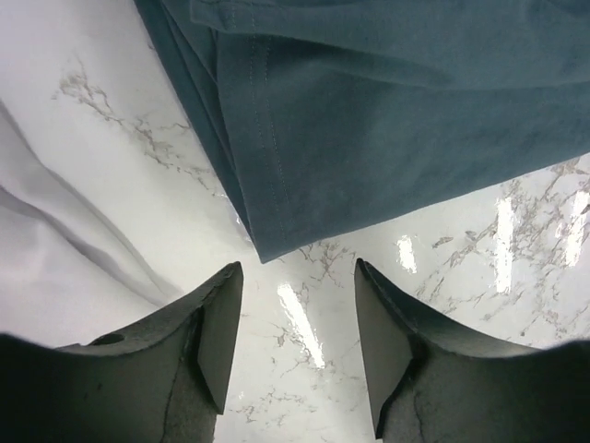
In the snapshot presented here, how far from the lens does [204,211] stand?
19.3 cm

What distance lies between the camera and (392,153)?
18.2cm

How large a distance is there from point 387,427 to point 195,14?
14.1cm

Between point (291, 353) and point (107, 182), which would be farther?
point (291, 353)

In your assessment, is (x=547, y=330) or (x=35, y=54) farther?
(x=547, y=330)

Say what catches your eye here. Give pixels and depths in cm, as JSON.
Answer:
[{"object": "white cloth", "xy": [55, 240], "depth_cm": 16.8}]

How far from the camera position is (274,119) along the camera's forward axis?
159 mm

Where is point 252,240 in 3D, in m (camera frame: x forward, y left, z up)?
(0.208, 0.028, -0.010)

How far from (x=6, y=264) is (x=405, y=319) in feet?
0.574

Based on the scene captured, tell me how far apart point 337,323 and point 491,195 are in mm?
136

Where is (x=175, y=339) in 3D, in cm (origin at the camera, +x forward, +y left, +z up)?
(7.3, 2.5, -2.4)

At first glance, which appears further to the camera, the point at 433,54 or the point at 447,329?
the point at 433,54

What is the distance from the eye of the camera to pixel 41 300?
0.175 metres

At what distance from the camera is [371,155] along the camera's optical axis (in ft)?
0.587

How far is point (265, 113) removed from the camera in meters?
0.157

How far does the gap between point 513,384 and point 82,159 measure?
7.20 inches

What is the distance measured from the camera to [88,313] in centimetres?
18.4

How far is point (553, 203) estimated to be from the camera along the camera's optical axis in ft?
0.804
